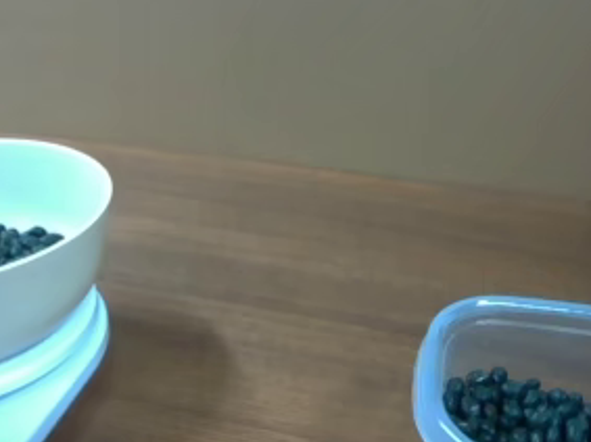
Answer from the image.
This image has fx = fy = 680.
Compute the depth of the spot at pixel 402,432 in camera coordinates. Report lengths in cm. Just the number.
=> 35.7
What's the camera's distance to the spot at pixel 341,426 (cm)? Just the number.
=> 36.0
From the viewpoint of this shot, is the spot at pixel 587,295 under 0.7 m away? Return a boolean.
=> True
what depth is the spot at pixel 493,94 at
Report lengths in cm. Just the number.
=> 57.7
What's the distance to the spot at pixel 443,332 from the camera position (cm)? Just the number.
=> 31.3
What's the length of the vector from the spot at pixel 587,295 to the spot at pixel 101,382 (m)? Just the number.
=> 0.325
